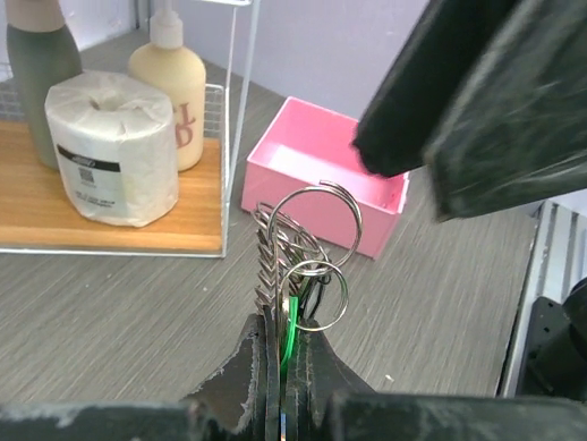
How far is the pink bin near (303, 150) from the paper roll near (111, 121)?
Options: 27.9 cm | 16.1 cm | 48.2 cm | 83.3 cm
27.9 cm
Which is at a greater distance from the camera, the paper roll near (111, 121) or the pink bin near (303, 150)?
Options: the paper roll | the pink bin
the pink bin
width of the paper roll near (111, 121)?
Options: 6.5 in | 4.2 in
4.2 in
